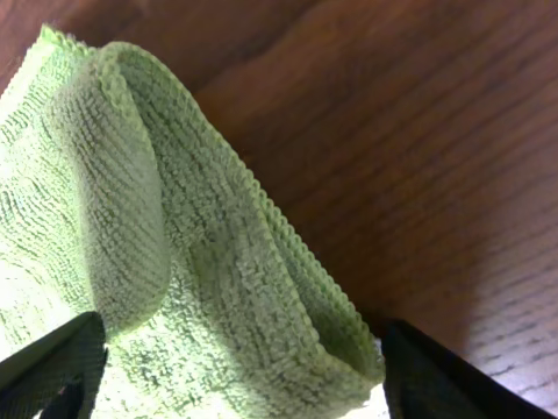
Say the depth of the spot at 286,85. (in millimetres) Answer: 90
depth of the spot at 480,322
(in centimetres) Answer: 9.2
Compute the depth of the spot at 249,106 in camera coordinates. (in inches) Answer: 3.7
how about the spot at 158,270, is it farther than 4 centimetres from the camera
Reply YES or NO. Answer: YES
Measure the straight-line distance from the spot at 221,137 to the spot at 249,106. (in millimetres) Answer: 11
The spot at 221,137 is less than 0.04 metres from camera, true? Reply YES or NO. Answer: NO
